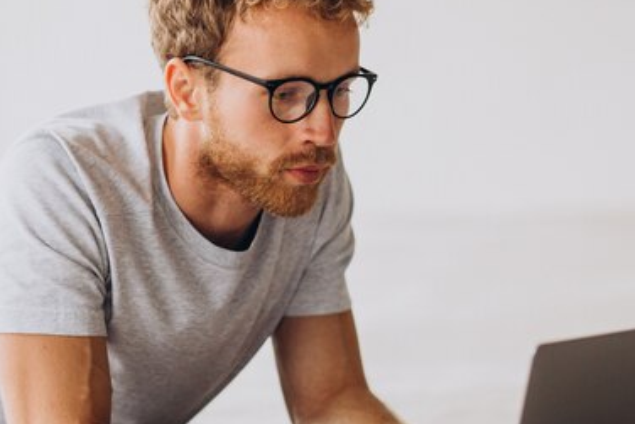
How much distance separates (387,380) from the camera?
4.30 metres

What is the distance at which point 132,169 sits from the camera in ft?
8.45

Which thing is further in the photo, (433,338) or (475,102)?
(475,102)

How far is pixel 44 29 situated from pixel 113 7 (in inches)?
16.6

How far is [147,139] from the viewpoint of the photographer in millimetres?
2641

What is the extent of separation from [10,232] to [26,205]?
1.9 inches

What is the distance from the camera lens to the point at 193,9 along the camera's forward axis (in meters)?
2.49

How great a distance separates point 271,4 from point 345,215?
1.77ft

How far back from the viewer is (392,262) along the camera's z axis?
702cm

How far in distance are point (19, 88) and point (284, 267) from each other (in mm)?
6888

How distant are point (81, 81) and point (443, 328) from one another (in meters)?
4.66

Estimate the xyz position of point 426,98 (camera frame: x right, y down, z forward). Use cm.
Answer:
(61, -64, 930)

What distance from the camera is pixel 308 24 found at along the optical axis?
2411 mm

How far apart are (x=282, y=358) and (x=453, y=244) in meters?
4.77

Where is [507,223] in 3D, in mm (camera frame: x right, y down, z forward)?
(990, 62, 8560)

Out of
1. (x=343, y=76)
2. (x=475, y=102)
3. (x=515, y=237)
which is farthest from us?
(x=475, y=102)

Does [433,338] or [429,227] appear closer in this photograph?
[433,338]

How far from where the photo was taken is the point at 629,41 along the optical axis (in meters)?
9.11

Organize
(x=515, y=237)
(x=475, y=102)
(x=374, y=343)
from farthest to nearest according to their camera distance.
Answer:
(x=475, y=102) → (x=515, y=237) → (x=374, y=343)

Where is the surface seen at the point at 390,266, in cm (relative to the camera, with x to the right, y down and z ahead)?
(31, 23, 691)

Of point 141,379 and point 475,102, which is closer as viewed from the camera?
point 141,379

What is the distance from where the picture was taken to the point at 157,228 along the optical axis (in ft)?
8.45

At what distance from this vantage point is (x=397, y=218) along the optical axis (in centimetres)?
912
